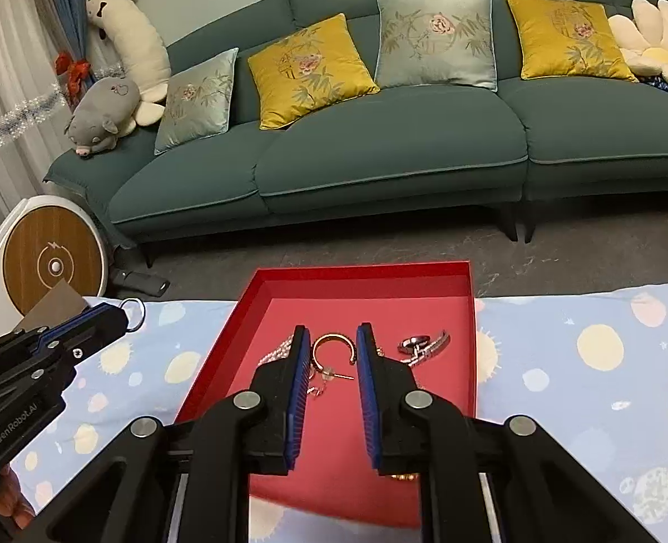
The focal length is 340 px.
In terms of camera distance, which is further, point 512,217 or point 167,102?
point 167,102

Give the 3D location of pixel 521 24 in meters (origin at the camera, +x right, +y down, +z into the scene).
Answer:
(0.642, -0.818, 0.799)

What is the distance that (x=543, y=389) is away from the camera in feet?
0.784

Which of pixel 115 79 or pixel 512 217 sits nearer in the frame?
pixel 512 217

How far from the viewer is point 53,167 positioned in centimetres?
104.9

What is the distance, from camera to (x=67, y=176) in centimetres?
103.9

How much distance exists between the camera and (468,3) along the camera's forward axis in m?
0.806

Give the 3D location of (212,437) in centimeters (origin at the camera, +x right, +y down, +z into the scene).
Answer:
(-2.7, 3.7, 6.7)

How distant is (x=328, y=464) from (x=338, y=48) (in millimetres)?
1202

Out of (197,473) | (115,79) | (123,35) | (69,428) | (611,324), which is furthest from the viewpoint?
(123,35)

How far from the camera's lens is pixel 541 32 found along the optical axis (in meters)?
0.748

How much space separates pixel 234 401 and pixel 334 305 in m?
0.307

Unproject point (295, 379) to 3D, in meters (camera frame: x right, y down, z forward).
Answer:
(-0.011, 0.031, 0.095)

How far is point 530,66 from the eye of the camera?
80.9 centimetres

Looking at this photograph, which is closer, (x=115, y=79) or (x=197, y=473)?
(x=197, y=473)

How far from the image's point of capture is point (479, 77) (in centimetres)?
87.3

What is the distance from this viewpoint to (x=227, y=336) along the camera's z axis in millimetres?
337

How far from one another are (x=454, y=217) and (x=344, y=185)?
451 mm

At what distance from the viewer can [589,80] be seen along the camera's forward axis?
68.7 cm

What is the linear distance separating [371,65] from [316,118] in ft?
1.067

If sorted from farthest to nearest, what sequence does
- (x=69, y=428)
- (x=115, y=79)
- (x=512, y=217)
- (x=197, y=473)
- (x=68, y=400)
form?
(x=115, y=79), (x=512, y=217), (x=68, y=400), (x=69, y=428), (x=197, y=473)

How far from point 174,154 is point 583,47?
1479 mm

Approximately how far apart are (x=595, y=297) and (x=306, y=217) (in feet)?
2.551
